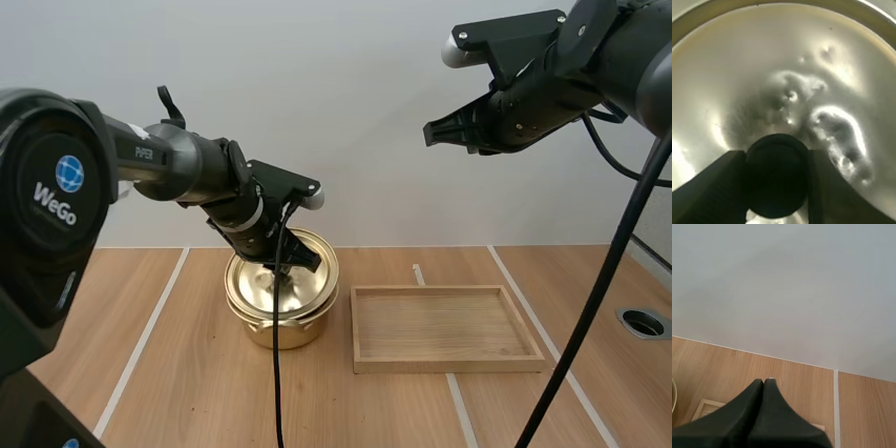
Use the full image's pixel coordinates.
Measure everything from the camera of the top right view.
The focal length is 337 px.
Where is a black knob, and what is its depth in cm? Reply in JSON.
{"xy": [776, 178], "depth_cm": 11.8}
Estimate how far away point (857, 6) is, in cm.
14.5
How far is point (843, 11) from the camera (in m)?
0.148
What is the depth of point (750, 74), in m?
0.147
